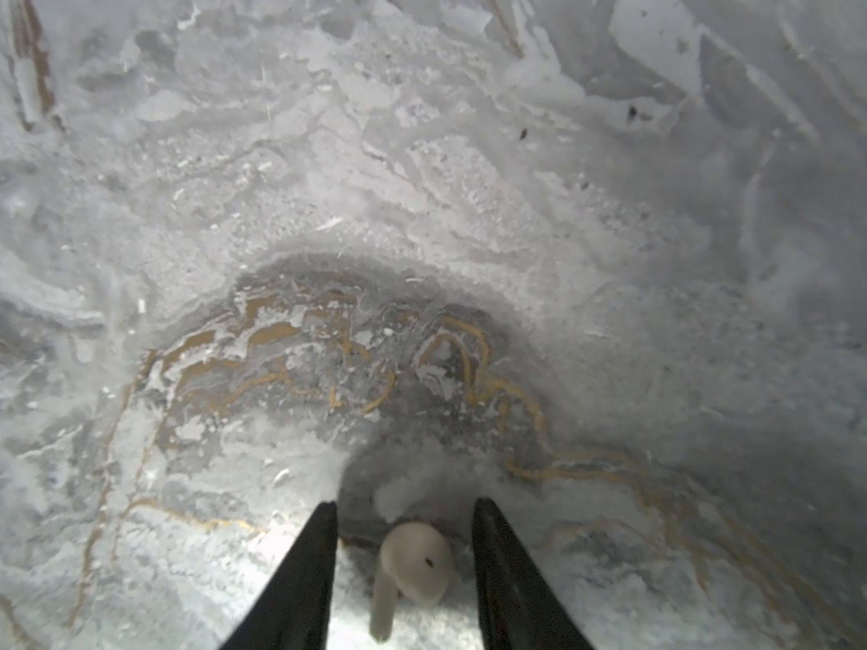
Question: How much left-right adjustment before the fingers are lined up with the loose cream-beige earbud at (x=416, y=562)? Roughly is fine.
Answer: 4 mm right.

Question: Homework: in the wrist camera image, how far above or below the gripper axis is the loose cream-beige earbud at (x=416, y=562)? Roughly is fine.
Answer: 5 mm down.

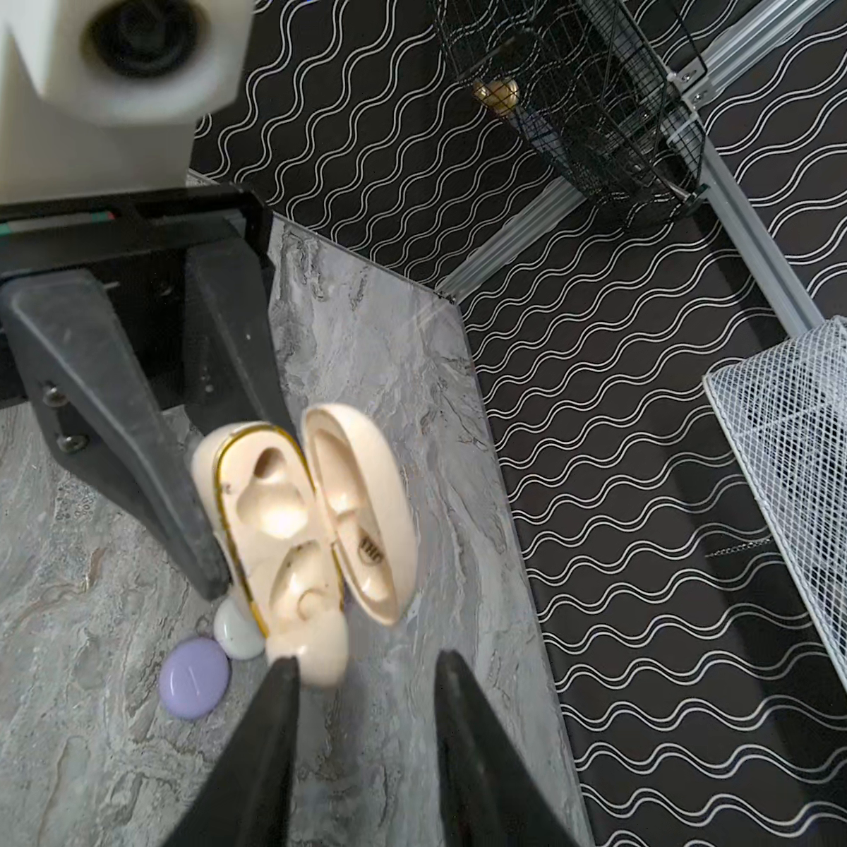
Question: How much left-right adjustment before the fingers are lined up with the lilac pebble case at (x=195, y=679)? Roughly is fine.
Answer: 120 mm left.

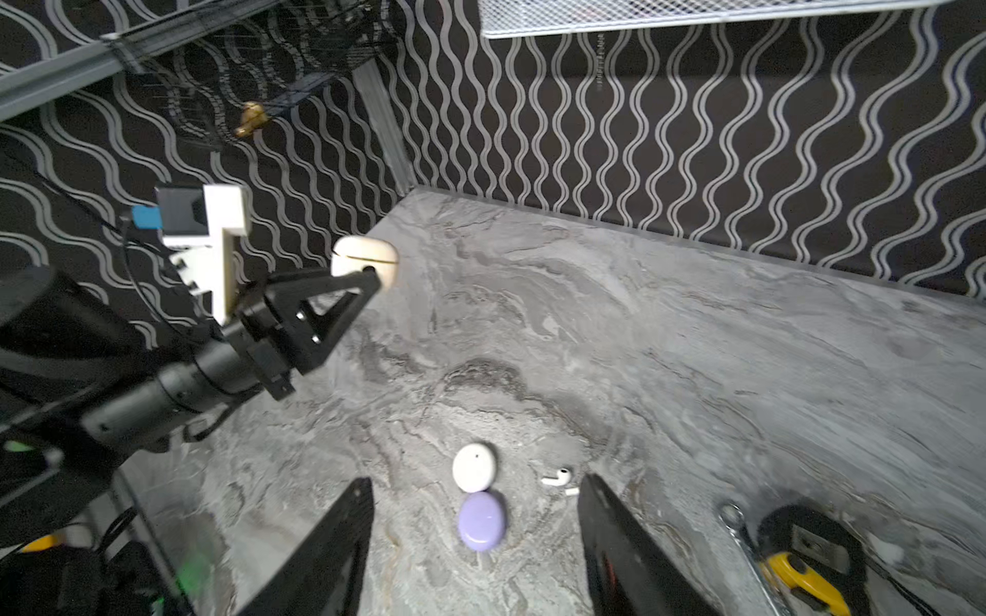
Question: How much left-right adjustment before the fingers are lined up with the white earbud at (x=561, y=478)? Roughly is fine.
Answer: 95 mm right.

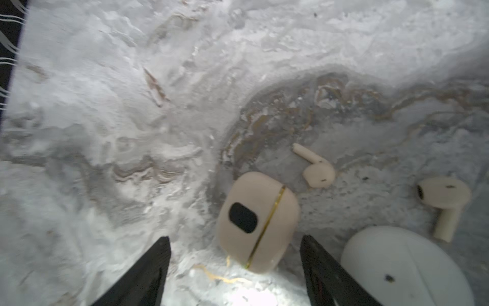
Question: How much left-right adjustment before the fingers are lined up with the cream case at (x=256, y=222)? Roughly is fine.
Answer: 14 mm right.

